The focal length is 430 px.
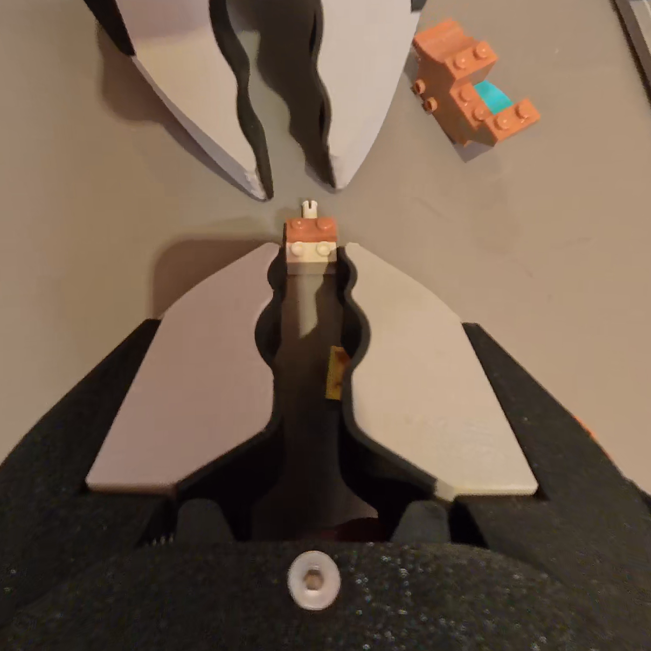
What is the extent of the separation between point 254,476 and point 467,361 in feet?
0.149

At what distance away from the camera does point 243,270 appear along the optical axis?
11.0cm

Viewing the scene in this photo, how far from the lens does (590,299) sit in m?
0.150

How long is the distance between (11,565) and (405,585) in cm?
4.8

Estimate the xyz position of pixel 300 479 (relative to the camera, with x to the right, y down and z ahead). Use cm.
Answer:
(-0.8, 4.6, 14.0)

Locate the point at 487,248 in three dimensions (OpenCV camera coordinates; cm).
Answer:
(5.6, -2.8, 15.0)

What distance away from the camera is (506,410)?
79mm

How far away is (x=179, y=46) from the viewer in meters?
0.099

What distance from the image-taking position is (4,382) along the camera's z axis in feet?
0.448

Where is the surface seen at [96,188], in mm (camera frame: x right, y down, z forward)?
(-80, -49, 144)

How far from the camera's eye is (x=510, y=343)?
14.8 centimetres

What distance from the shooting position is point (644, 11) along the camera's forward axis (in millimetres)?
155

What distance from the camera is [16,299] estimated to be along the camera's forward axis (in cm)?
13.9

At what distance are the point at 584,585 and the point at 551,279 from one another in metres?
0.113

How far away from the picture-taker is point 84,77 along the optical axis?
0.147m
